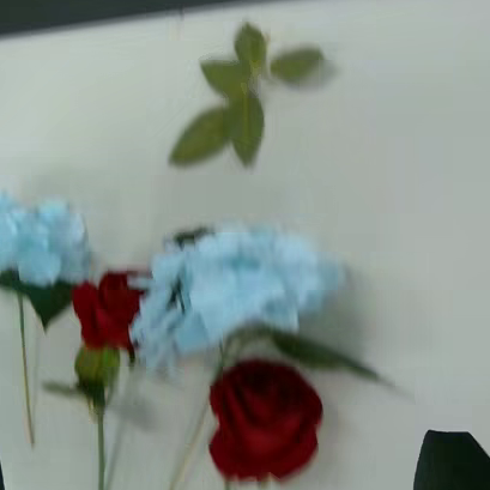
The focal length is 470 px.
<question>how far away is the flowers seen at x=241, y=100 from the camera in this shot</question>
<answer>40.5 centimetres.</answer>
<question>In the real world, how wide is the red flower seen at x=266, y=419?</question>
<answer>7.5 centimetres.</answer>
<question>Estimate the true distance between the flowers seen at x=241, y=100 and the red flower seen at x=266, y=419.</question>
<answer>25.5 centimetres.</answer>
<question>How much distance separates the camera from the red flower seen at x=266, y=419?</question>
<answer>33.0 centimetres.</answer>
